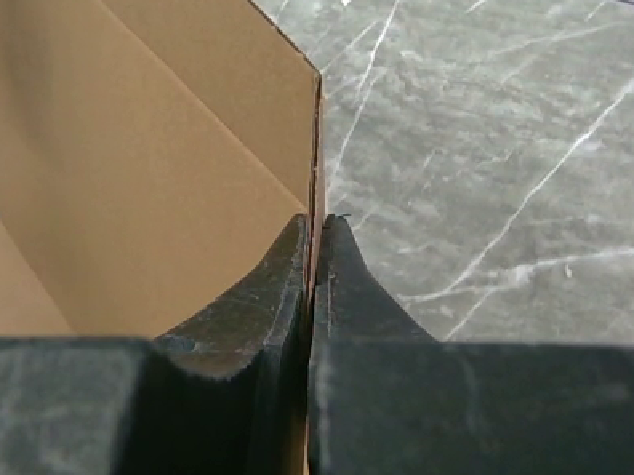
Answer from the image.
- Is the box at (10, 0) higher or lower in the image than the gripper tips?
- higher
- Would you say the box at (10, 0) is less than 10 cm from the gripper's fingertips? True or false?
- false
